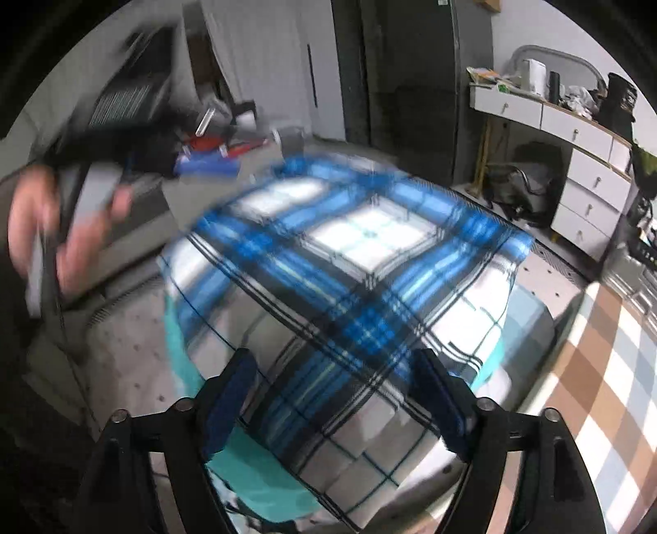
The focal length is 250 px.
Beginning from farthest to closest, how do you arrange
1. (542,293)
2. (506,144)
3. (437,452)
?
(506,144), (542,293), (437,452)

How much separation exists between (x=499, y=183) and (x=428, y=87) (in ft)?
2.276

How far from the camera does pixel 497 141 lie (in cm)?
105.1

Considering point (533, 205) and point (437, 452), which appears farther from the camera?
point (533, 205)

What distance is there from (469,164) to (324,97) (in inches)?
64.71

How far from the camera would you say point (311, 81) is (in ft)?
6.570

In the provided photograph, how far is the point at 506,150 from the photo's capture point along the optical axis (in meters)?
1.072

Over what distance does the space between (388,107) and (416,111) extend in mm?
336

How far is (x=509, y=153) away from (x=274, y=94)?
7.402 ft

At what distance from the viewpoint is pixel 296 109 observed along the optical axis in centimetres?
226.1

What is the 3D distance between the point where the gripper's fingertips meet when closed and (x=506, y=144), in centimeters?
159.5

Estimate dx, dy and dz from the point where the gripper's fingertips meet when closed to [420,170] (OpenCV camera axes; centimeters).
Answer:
(59.4, -78.5, 138.9)

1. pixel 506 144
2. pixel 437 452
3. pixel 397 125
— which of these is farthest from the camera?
pixel 397 125

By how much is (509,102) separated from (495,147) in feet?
1.280

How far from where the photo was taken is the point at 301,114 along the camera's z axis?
2.328 m

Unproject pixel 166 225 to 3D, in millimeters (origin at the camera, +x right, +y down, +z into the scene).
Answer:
(-755, -256, 958)

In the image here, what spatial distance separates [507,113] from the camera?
0.765 meters

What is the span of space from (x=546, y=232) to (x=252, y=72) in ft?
9.170

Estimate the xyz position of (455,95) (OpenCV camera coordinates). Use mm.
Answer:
(653, -984, 952)

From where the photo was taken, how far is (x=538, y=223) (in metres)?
0.987

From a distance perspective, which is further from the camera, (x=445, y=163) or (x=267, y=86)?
(x=267, y=86)

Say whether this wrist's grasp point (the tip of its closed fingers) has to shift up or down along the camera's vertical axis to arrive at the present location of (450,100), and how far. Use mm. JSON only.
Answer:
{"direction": "up", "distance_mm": 1019}

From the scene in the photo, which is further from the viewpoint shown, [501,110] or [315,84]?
[315,84]

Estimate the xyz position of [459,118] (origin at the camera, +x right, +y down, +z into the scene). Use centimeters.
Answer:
(68.0, -87.2, 101.9)

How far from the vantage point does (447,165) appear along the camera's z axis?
50.70 inches

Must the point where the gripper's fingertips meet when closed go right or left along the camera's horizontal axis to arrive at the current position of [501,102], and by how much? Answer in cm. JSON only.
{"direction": "right", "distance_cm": 78.9}

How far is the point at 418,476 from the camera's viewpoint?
0.170 meters
